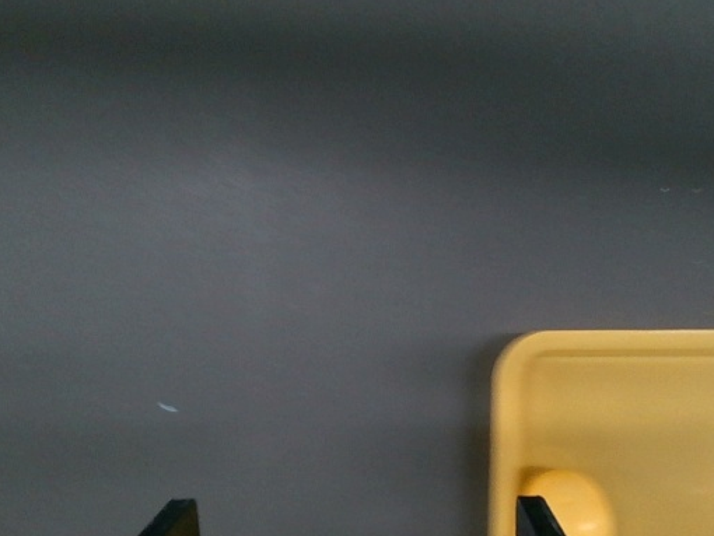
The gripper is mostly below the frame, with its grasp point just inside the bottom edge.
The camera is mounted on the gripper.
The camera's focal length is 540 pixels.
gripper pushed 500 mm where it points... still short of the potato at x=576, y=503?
no

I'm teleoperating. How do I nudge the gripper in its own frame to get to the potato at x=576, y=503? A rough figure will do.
right: 142 mm, then down: 84 mm, then forward: 219 mm

